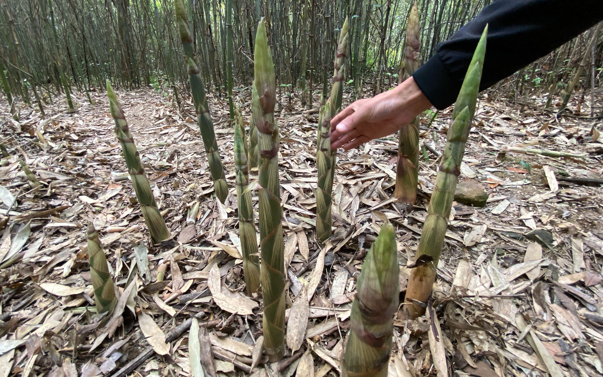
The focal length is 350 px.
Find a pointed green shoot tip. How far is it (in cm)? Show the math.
Location: (471, 79)
Endpoints: (454, 117), (487, 26)
Size in the image = sqrt((487 - 454)**2 + (117 - 26)**2) = 97 px
Real size ~ 12.6 cm
Depth = focal length * real size / size in the image = 350 * 12.6 / 97 = 45.5 cm
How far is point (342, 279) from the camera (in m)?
0.724
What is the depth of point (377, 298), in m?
0.333
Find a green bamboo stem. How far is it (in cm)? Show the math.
Location: (268, 198)
Endpoints: (261, 20), (275, 360)
Size in the image = sqrt((275 - 261)**2 + (360 - 20)**2) = 340 px
Real size ~ 44.1 cm
Depth = focal length * real size / size in the image = 350 * 44.1 / 340 = 45.4 cm
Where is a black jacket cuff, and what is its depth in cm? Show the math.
Location: (436, 83)
Endpoints: (424, 64), (450, 104)
Size in the image = sqrt((450 - 424)**2 + (104 - 64)**2) = 48 px
Real size ~ 9.2 cm
Depth = focal length * real size / size in the image = 350 * 9.2 / 48 = 67.1 cm
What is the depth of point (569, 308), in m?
0.630
